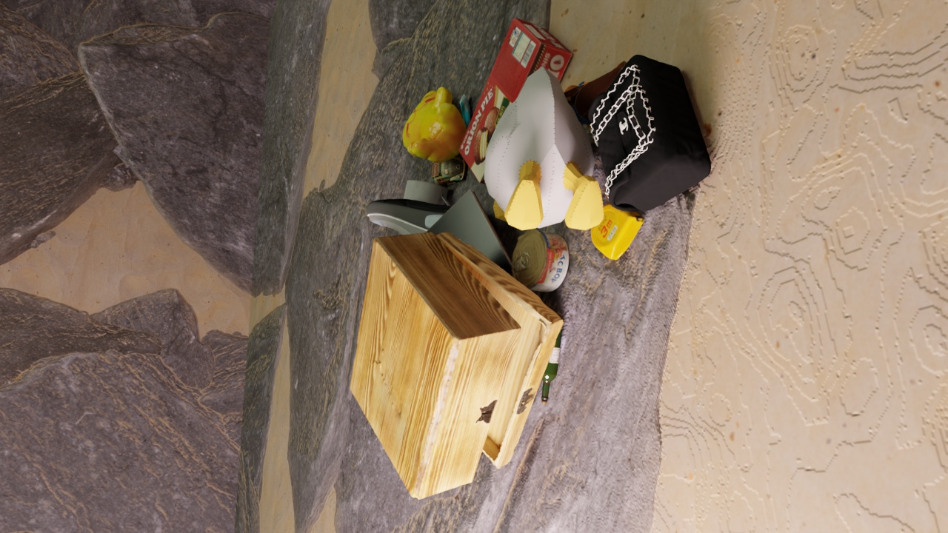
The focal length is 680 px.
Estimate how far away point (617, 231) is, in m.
0.815
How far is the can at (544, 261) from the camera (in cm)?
95.3
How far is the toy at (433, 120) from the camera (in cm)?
126.7
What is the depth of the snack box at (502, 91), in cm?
106.5
